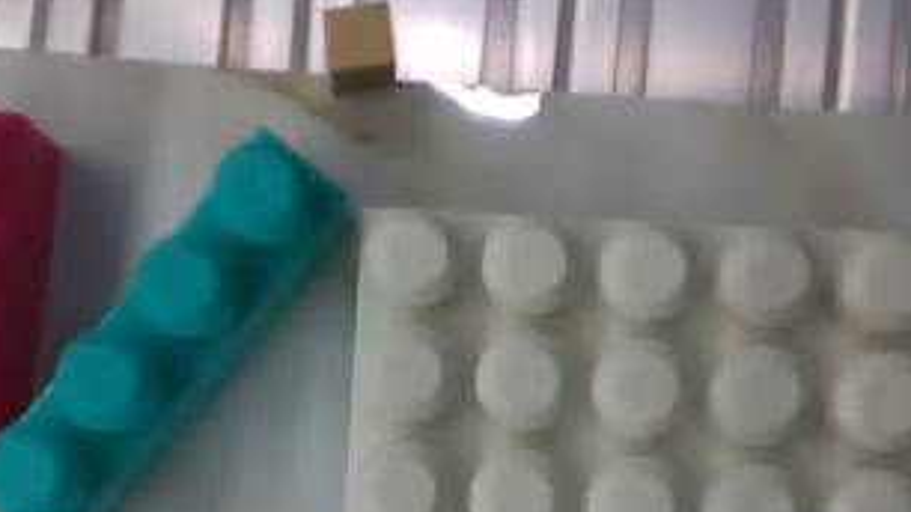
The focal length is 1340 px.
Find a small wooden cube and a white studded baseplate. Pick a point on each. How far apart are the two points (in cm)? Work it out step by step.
Small wooden cube: pixel (358, 40), depth ≈ 38.3 cm
White studded baseplate: pixel (683, 415), depth ≈ 36.1 cm
Gap across the image ≈ 13.8 cm
Depth gap = 38.3 - 36.1 = 2.2 cm
Total distance = √(gap across the image² + depth gap²) = √(13.8² + 2.2²) = 14.0 cm
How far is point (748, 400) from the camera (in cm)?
35.6
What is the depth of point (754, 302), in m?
0.355
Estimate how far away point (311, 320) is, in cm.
39.9
